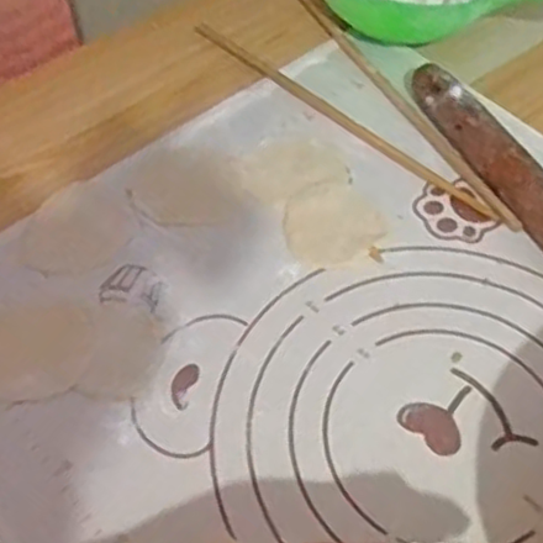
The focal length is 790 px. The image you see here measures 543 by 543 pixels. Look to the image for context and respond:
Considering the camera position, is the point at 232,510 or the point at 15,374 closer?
the point at 232,510

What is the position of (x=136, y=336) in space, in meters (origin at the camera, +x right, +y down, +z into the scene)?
(-0.075, 0.036, 0.437)

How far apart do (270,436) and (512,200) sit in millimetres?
197

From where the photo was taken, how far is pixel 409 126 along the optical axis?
523 millimetres

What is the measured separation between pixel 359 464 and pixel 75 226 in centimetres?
22.2

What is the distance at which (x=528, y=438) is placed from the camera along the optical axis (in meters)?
0.396

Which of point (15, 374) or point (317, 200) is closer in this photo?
point (15, 374)

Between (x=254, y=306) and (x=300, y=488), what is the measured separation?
0.352 feet

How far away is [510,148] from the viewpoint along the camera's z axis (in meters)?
0.477

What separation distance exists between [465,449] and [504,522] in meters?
0.038

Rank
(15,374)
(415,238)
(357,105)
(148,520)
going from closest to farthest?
(148,520) → (15,374) → (415,238) → (357,105)

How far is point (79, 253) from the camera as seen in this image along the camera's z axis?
0.468m

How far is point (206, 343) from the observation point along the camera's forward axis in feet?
1.416

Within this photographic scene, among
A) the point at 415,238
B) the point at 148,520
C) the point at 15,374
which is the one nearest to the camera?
the point at 148,520

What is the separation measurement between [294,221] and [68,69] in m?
0.213

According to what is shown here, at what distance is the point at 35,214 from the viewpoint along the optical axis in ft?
1.611

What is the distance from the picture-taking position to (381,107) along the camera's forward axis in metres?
0.533

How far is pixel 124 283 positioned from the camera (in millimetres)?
457

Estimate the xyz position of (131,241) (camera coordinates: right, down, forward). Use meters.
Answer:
(-0.084, -0.018, 0.473)

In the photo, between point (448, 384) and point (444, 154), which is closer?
point (448, 384)

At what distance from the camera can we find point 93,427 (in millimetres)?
404

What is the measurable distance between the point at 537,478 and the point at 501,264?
13.1 centimetres

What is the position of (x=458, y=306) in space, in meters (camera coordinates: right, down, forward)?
(0.104, 0.020, 0.444)
